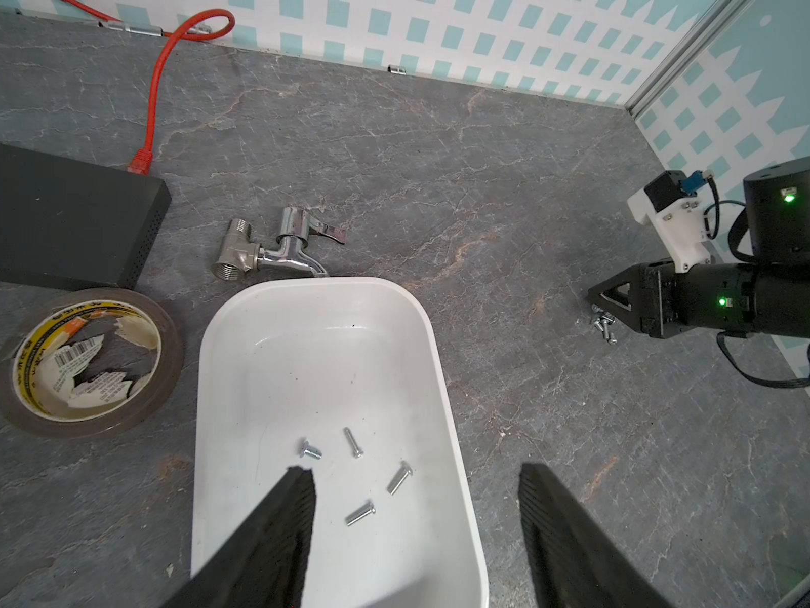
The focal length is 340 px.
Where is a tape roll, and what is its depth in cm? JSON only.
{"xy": [24, 400], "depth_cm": 21.4}
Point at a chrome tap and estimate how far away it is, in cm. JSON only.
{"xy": [243, 256], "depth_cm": 29.5}
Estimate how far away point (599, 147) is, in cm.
61.2
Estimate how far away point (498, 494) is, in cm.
29.8
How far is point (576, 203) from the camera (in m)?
0.52
